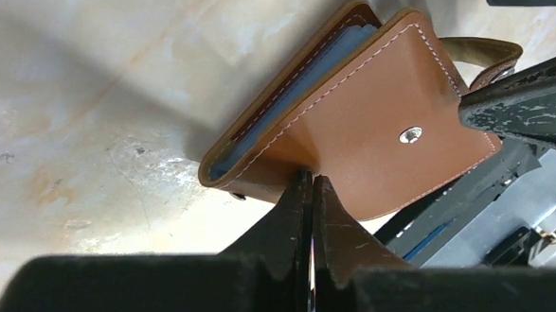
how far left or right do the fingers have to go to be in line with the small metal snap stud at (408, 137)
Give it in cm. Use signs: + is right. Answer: 3.6
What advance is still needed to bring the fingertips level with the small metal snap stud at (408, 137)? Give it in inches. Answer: 0.6
